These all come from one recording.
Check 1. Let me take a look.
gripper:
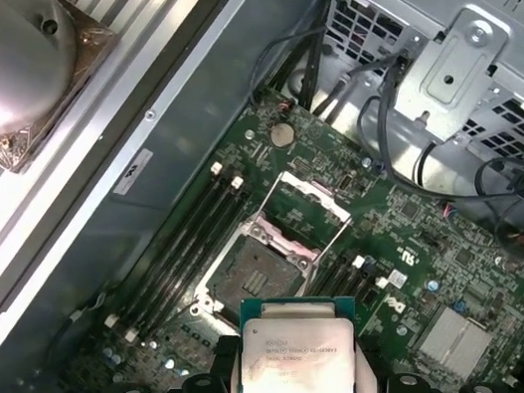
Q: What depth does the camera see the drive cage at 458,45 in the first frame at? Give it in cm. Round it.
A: 25 cm
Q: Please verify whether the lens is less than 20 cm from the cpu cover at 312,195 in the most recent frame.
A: no
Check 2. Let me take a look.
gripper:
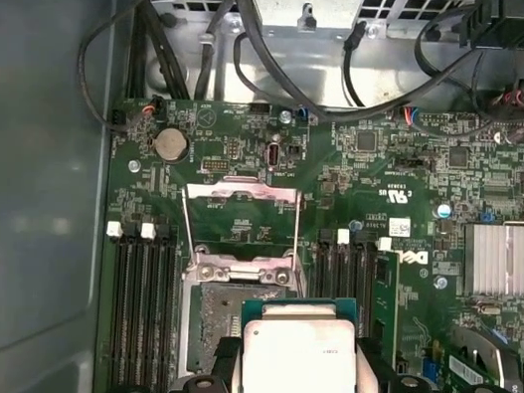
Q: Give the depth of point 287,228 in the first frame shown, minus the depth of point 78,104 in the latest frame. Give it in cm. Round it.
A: 11 cm
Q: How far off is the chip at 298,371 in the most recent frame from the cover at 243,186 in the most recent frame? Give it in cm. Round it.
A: 12 cm
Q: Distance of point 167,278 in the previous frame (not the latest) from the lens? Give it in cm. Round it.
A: 33 cm
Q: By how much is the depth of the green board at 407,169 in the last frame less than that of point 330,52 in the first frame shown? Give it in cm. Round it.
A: 11 cm
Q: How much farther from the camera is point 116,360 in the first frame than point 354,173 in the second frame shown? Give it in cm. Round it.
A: 7 cm
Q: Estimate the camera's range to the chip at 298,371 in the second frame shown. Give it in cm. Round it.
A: 15 cm
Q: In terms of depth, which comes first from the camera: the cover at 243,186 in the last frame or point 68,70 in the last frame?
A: point 68,70 in the last frame
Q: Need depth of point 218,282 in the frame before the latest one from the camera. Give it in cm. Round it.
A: 32 cm
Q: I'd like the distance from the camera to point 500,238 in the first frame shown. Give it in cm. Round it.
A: 31 cm
